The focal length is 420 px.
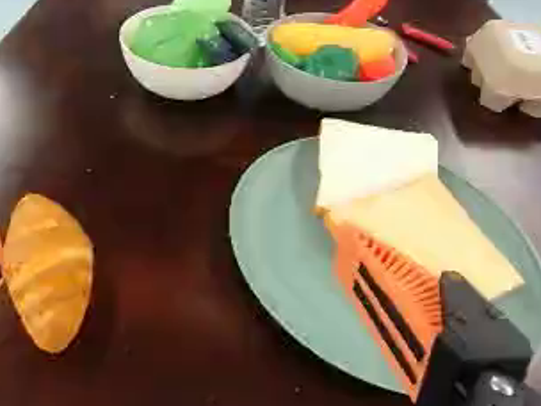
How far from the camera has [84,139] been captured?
437mm

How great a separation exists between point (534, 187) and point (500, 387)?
44.0cm

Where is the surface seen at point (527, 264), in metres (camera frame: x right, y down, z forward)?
(0.206, 0.047, 0.418)

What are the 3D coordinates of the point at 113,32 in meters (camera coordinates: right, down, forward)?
(-0.237, -0.259, 0.595)

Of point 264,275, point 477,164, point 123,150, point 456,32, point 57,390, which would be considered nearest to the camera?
point 57,390

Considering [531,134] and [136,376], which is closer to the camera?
[136,376]

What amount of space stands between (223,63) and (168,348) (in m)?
0.304

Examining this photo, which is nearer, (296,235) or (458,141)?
(296,235)

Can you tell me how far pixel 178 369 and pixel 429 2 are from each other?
2.571ft

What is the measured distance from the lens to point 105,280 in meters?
0.338

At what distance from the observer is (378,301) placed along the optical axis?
0.166m

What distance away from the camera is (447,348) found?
5.15 inches

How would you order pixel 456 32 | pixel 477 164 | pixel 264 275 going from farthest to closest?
pixel 456 32
pixel 477 164
pixel 264 275

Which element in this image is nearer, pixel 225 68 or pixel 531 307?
pixel 531 307

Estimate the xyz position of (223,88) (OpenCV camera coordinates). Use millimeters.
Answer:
(-56, -138, 503)

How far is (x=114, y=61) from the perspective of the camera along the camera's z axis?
545mm

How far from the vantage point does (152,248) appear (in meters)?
0.368

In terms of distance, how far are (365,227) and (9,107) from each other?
1.339 ft

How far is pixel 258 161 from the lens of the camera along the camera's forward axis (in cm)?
44.1

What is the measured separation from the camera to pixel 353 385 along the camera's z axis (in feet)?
1.096

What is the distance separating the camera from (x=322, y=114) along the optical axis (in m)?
0.541

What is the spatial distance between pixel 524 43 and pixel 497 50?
3.0 centimetres

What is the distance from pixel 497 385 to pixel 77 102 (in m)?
0.481
